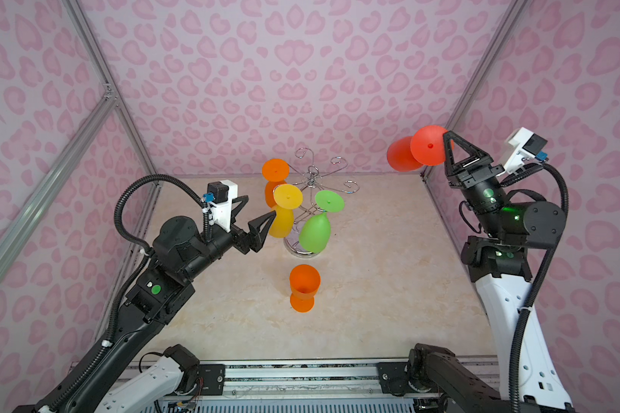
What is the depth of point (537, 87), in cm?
74.6
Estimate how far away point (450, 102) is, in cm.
101.1
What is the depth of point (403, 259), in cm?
97.7
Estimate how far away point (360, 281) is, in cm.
92.6
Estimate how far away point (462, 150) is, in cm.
104.9
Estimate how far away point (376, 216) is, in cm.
109.8
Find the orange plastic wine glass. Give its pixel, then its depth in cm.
(304, 279), 76.8 cm
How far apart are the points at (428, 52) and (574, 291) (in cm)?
74.3
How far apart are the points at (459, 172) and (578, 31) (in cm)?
50.4
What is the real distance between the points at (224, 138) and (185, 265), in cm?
72.7
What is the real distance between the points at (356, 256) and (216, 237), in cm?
61.6
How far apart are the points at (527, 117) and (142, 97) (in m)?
1.17
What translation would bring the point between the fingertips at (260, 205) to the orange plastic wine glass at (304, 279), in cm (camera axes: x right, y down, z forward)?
11.0, 20.4, 15.7
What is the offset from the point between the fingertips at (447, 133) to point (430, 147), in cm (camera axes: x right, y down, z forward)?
-2.8, 2.4, 0.8
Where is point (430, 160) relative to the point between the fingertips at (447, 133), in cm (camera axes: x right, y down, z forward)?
-2.8, 4.9, 0.8
